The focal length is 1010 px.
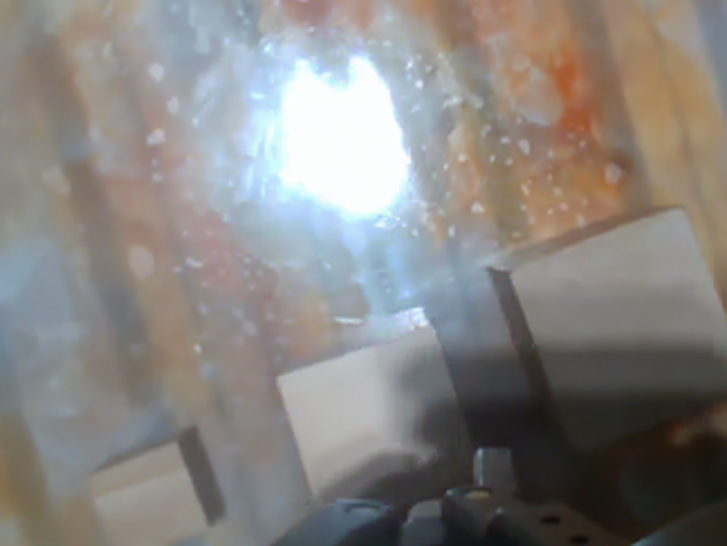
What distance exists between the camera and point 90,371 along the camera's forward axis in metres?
0.358

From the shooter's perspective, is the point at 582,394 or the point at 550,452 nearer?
the point at 582,394

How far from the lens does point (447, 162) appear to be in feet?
1.160

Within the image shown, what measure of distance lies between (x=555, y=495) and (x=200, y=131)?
0.582 ft

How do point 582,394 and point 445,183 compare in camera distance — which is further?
point 445,183

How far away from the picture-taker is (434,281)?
35.5 centimetres

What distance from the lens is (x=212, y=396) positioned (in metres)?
0.358

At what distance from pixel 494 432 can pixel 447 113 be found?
0.113m

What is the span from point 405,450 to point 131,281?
0.376 feet

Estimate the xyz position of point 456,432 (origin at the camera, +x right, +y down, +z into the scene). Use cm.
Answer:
(2.8, 4.8, 31.0)

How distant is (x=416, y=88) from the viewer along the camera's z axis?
0.353m

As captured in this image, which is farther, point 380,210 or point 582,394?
point 380,210

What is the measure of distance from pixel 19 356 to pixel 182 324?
5.5cm

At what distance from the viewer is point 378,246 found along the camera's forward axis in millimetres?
355

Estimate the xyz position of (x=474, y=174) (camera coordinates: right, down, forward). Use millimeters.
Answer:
(39, -35, 354)

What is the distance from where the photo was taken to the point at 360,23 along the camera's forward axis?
35.2 centimetres

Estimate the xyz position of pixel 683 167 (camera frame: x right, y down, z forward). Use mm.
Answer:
(114, -38, 352)

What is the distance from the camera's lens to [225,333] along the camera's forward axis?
14.04 inches

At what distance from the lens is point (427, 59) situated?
35.2 centimetres

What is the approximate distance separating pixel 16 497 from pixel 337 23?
0.637 feet

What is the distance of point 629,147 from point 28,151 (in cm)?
20.7
